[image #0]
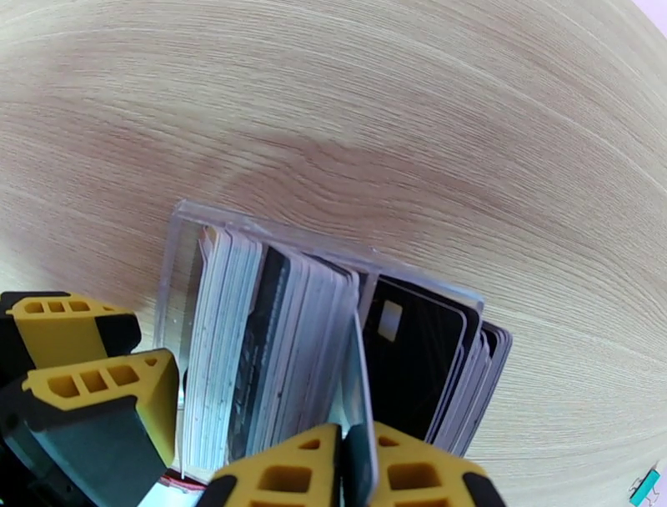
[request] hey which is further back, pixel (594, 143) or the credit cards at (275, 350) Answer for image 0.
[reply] Pixel (594, 143).
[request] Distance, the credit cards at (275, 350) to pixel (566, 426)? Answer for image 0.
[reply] Around 8.6 inches.
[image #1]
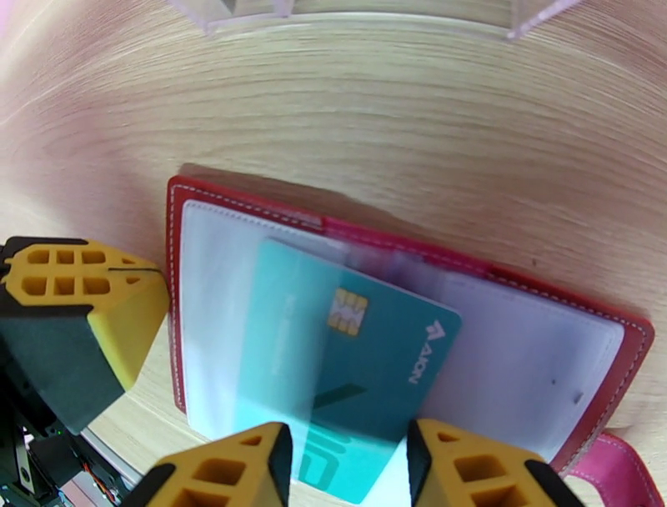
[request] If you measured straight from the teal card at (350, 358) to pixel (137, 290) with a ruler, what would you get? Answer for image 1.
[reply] Around 2.8 inches.
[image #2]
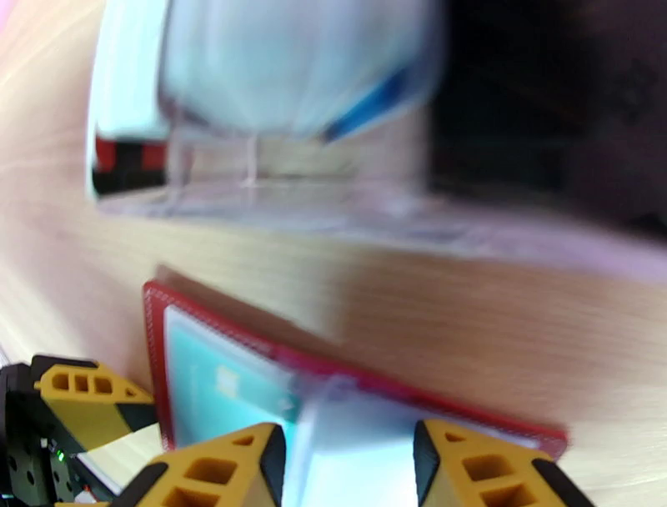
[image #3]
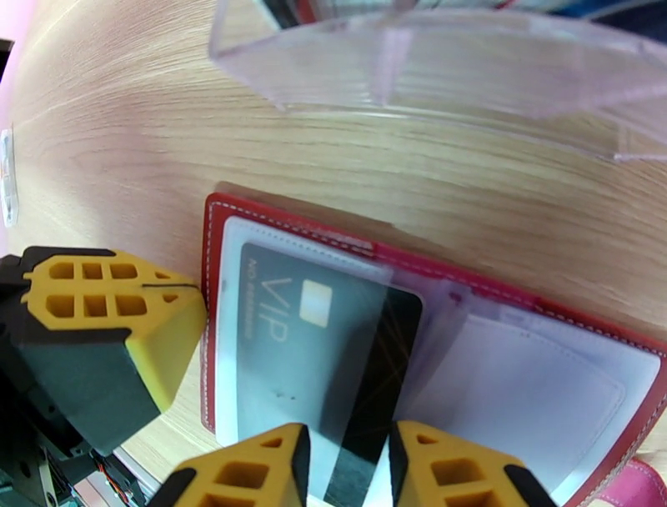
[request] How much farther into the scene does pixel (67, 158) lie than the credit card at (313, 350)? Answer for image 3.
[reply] Around 2.4 inches.
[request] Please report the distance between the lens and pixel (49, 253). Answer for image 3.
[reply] Around 3.4 inches.
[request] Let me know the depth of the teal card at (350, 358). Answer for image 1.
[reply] Around 3.4 inches.
